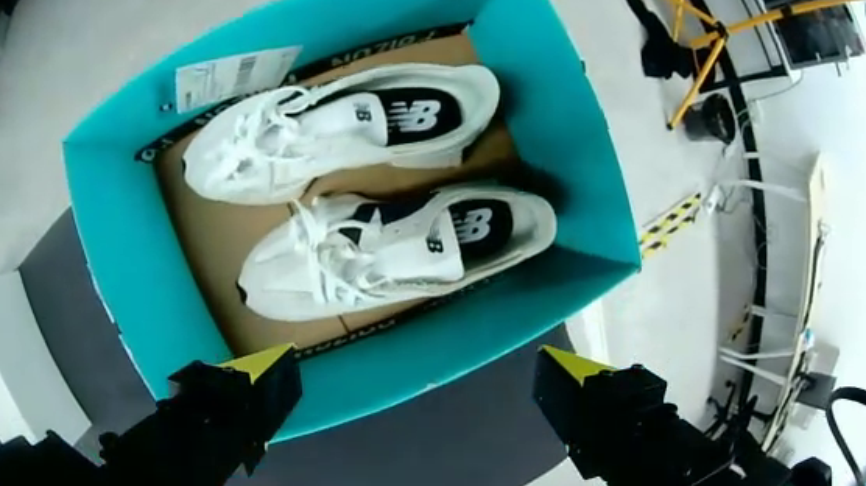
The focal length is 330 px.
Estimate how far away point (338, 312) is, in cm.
27.6
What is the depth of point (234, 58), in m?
0.20
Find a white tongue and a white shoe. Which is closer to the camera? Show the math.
White tongue: pixel (415, 256), depth ≈ 24.3 cm
White shoe: pixel (402, 116), depth ≈ 28.9 cm
Comparison: 24.3 < 28.9
Closer: white tongue
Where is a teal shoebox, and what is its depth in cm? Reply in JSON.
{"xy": [309, 31], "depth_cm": 21.7}
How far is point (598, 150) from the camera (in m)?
0.23
